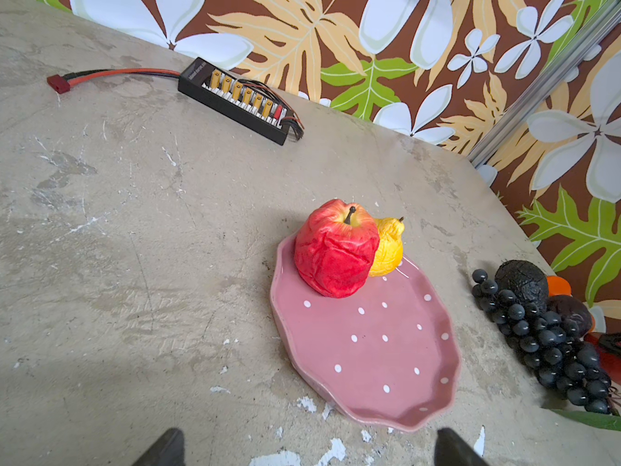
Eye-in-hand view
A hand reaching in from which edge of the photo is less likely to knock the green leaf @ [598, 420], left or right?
left
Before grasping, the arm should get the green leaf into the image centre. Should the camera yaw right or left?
right
